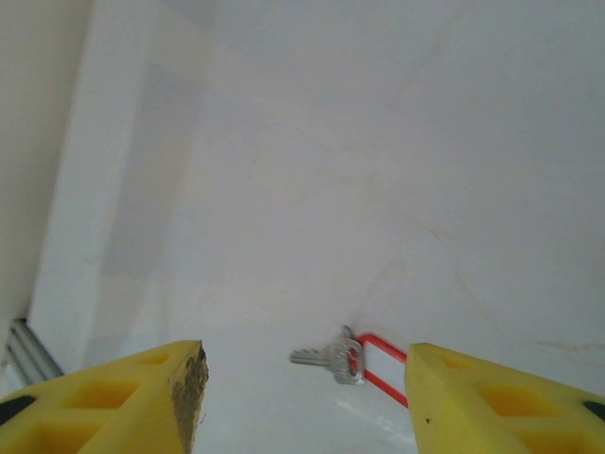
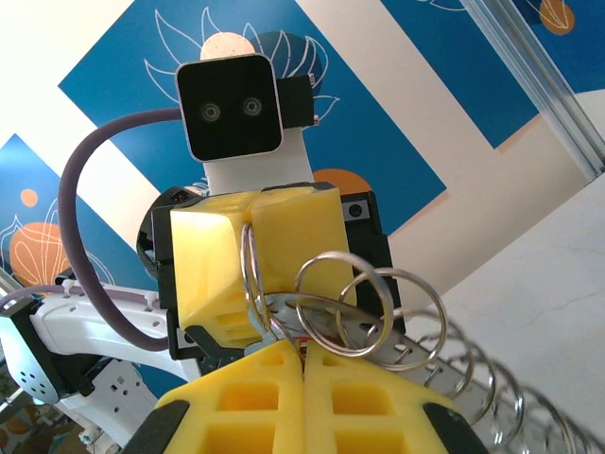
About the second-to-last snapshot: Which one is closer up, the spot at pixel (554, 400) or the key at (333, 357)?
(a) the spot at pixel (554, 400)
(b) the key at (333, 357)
(a)
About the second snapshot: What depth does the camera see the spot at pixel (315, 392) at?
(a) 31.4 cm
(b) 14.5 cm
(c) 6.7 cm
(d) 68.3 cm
(c)
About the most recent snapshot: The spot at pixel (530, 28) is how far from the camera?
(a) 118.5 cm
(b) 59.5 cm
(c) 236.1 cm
(b)
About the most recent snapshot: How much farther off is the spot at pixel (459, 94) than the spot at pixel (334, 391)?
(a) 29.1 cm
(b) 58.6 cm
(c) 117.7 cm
(b)
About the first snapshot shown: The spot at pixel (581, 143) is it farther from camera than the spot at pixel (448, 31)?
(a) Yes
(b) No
(b)
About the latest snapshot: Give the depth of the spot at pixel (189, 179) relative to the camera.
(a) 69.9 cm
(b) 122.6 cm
(a)
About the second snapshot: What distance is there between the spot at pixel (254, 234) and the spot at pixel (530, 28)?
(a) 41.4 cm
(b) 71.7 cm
(b)
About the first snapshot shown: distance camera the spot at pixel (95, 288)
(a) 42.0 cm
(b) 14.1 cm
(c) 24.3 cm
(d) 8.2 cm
(a)
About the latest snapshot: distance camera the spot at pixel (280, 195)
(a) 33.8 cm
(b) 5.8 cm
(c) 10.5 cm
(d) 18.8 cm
(c)
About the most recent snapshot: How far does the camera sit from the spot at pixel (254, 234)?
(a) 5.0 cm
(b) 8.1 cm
(b)
